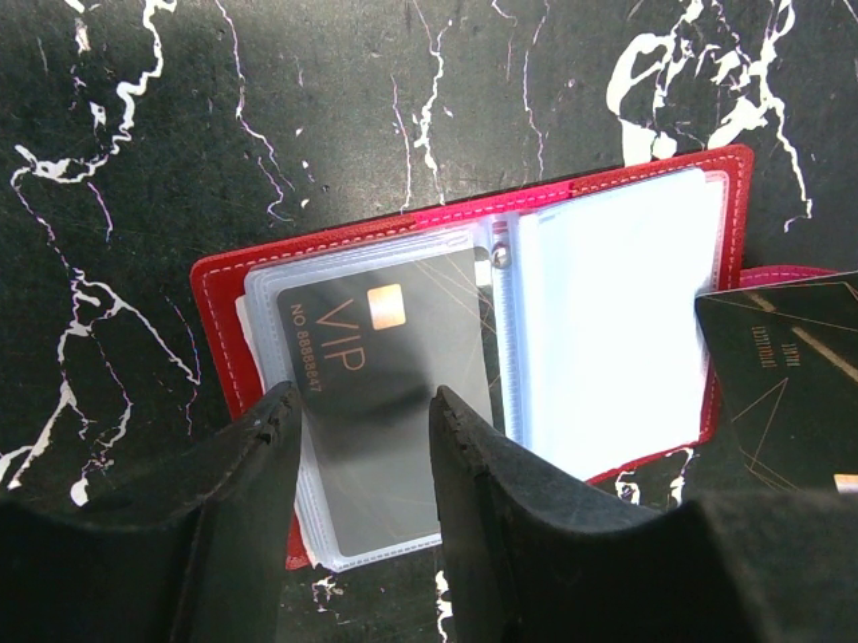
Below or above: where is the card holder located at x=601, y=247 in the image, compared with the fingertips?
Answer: Above.
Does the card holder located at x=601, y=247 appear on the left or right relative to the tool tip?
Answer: Right.
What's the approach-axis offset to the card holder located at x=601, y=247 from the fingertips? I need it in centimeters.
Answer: 3.8cm.
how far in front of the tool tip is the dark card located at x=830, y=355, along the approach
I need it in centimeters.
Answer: 1.6cm.
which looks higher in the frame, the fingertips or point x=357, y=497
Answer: The fingertips.
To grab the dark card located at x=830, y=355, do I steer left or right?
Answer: Right.
